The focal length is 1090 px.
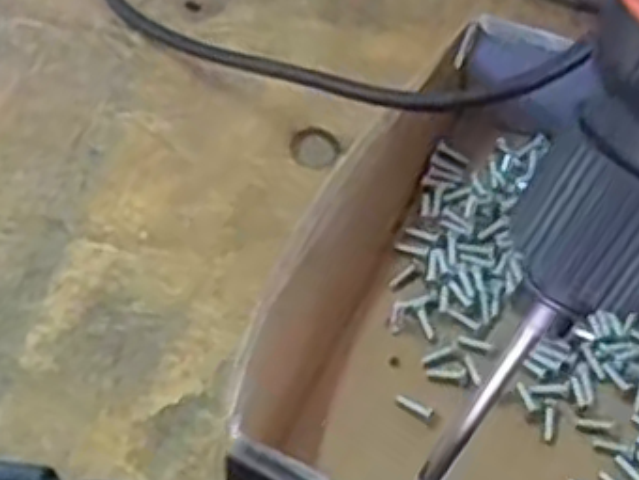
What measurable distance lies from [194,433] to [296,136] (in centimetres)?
13.3

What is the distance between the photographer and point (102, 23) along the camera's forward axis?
465 mm

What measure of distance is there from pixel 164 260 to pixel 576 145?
9.13 inches

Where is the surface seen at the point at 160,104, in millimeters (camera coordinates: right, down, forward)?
(-63, -54, 437)

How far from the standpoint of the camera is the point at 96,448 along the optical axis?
35.0 centimetres

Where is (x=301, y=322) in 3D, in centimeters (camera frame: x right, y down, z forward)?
(-0.5, 2.6, 33.7)

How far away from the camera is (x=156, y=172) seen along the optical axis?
41.7cm

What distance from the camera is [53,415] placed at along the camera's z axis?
1.169ft

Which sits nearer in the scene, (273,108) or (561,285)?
(561,285)

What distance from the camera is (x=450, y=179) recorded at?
0.41m

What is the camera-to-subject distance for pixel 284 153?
423 millimetres

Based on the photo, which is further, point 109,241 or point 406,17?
point 406,17

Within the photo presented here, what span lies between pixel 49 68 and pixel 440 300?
0.19 m

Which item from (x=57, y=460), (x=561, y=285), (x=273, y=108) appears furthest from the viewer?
(x=273, y=108)

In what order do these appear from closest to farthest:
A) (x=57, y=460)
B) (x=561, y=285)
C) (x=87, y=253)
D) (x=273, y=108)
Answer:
(x=561, y=285)
(x=57, y=460)
(x=87, y=253)
(x=273, y=108)

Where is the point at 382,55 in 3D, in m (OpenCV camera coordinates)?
(0.026, -0.077, 0.452)

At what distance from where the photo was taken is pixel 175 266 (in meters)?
0.39

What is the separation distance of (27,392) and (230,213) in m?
0.10

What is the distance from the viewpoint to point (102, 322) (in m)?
0.38

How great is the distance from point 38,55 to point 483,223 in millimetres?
199

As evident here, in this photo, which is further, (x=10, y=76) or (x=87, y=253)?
(x=10, y=76)

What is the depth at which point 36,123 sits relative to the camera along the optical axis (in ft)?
1.42

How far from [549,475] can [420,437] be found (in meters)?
0.04
